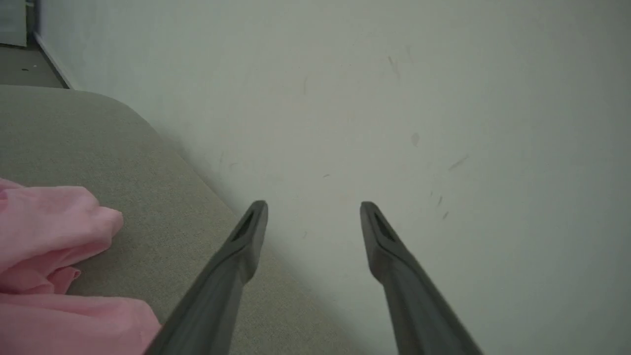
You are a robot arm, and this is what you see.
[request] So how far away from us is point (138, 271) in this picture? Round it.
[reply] 27 centimetres
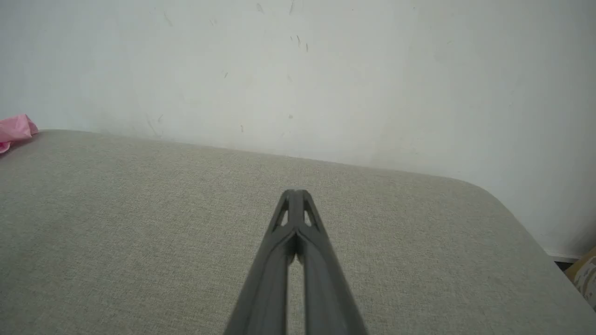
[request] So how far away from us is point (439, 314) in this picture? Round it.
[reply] 22 centimetres
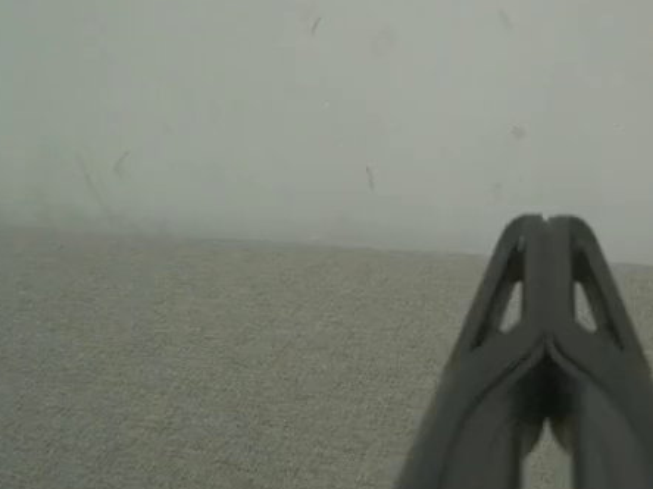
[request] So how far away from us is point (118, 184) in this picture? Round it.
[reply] 73 centimetres
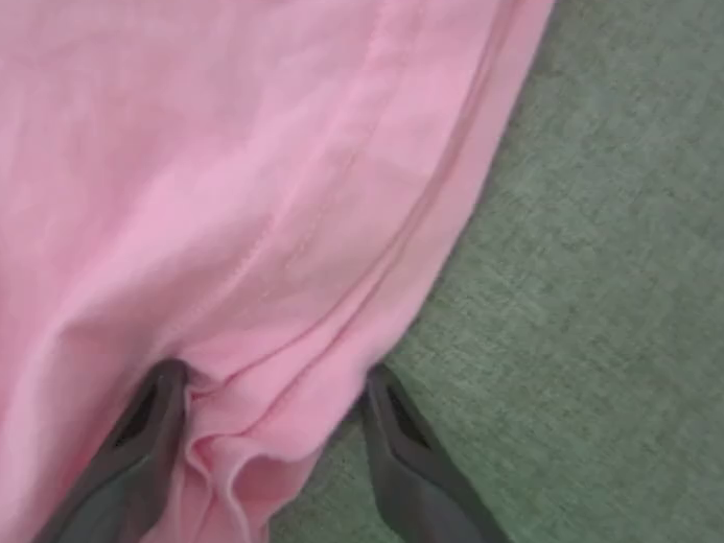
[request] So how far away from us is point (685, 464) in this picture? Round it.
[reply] 12 centimetres
